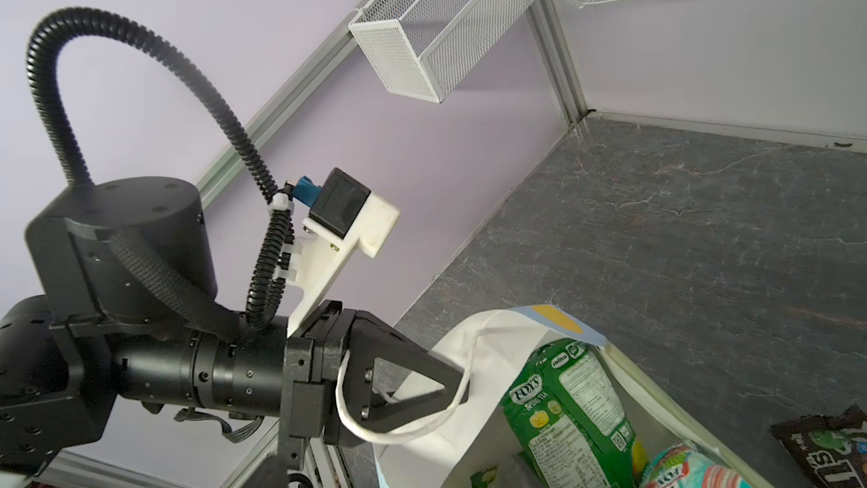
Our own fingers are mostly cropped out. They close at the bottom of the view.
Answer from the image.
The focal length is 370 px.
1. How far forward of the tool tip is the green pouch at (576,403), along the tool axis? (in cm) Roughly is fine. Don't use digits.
Fourteen centimetres
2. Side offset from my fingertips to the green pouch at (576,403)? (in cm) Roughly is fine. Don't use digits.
Right: fourteen centimetres
